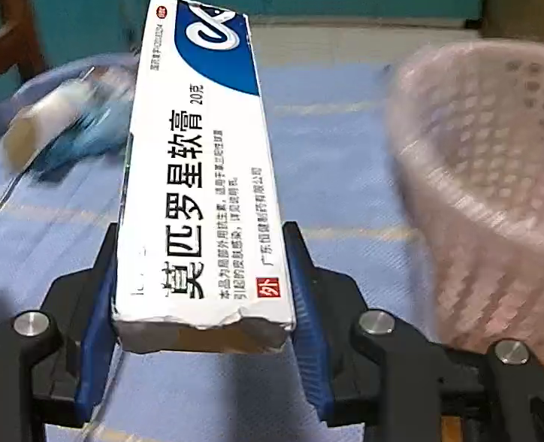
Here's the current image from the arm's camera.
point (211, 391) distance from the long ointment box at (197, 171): 15 centimetres.
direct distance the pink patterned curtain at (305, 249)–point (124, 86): Can't see any pink patterned curtain.
